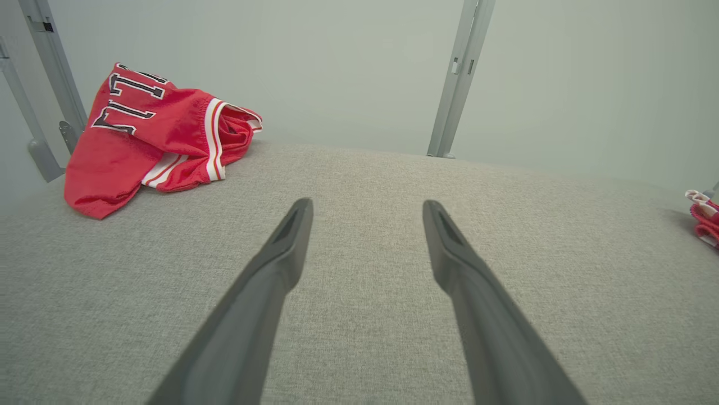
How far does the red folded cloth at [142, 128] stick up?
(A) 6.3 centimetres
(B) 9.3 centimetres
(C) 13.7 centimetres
B
